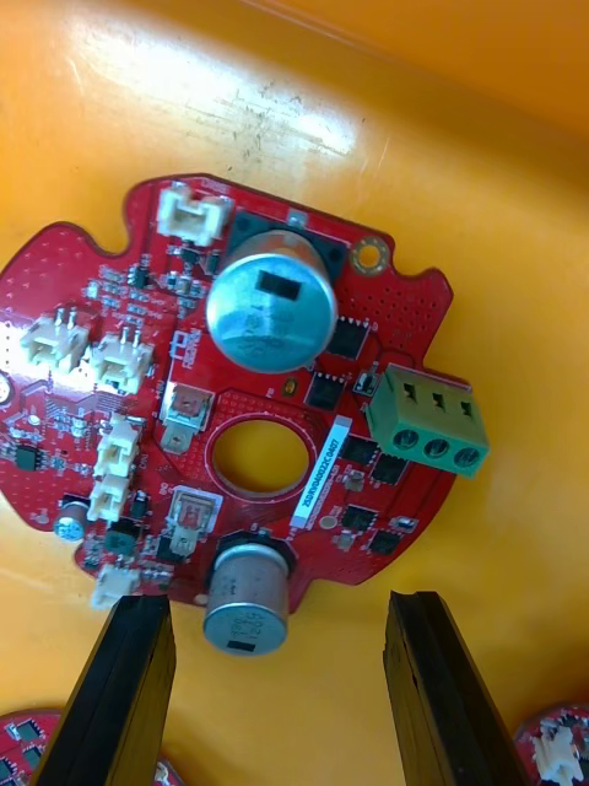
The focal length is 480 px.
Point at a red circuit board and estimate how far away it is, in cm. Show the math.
Pixel: (233, 404)
Endpoints: (54, 533), (393, 246)
Size in the image = √((393 - 54)² + (533 - 246)²) = 444 px
Actual size ≈ 8.6 cm
Depth = focal length · actual size / size in the image = 480 · 8.6 / 444 = 9.3 cm
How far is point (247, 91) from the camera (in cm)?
7.8
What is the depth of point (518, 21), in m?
0.072
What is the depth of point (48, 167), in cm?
8.7
